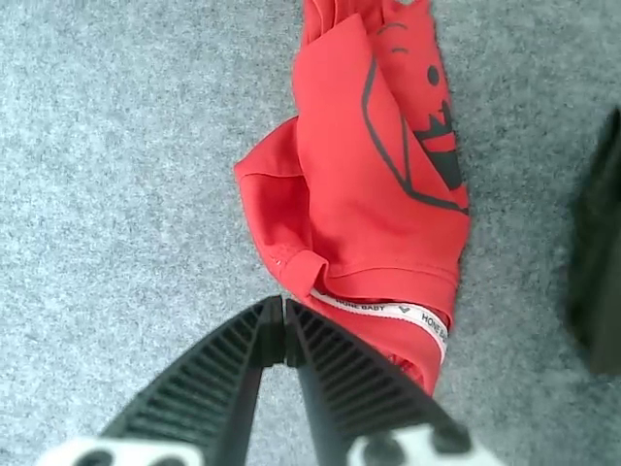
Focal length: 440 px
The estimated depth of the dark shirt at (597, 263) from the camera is 24.2 centimeters.
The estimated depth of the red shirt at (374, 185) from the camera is 21.1 centimeters.
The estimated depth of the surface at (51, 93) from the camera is 28.5 centimeters.
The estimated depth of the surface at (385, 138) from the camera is 20.5 centimeters.
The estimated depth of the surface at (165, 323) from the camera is 28.1 centimeters.
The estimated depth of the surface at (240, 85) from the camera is 27.2 centimeters.
